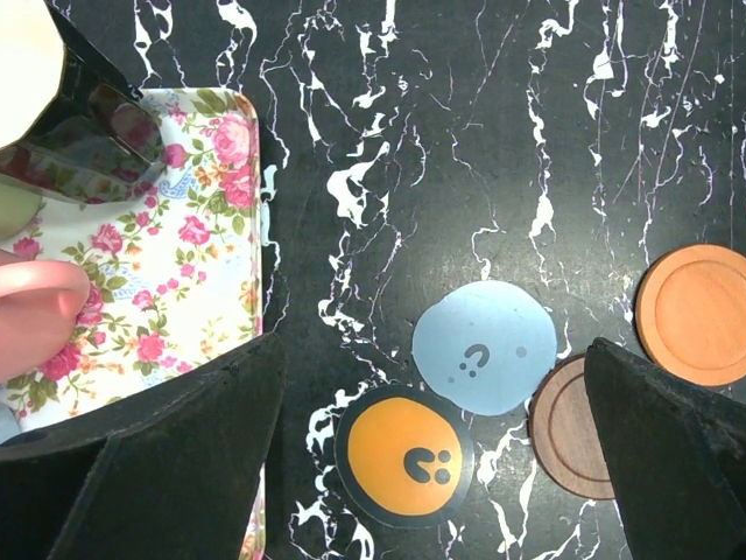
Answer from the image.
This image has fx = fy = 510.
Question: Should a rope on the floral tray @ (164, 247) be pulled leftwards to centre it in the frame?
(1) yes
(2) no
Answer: 2

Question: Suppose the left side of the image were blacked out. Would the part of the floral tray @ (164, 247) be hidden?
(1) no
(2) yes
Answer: 2

